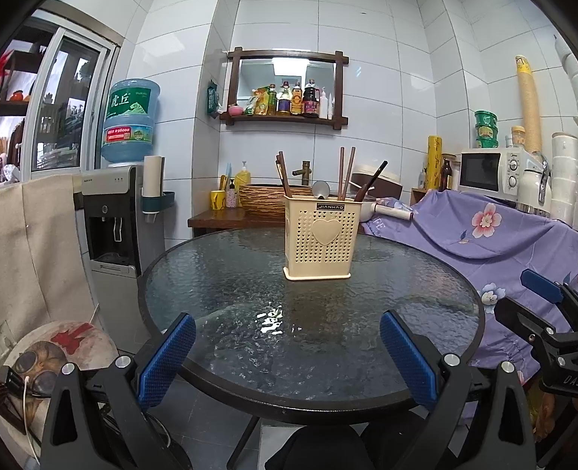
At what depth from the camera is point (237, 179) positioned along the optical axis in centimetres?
131.1

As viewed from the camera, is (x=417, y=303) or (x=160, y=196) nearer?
(x=417, y=303)

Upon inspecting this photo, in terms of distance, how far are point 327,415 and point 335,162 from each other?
1.375 m

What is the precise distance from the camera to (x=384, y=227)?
97.0 centimetres

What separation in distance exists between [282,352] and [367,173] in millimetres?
1110

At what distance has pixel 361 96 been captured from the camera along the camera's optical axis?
124.7 centimetres

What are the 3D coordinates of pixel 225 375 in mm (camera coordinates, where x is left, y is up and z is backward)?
(66, -143, -198)

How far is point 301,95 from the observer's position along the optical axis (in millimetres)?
1181

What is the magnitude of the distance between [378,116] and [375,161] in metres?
0.314

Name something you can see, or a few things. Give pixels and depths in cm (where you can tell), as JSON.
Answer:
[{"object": "woven basket", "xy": [263, 198], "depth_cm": 99.8}, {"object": "metal spoon", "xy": [321, 189], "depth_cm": 45.3}, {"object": "cushioned stool", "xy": [60, 347]}, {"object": "cream perforated utensil holder", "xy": [318, 238], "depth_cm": 41.9}, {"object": "purple flowered cloth", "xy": [488, 238]}, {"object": "round glass table", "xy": [222, 279]}]

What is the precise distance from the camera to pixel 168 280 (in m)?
0.394

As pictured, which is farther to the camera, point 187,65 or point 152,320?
point 187,65

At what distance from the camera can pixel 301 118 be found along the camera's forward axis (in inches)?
47.83

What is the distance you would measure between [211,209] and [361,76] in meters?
1.283

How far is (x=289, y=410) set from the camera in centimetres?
16.1

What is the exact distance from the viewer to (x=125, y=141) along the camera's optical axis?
2.374 ft

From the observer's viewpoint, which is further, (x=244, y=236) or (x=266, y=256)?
(x=244, y=236)

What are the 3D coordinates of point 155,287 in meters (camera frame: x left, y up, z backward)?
(0.243, -0.093, -0.360)
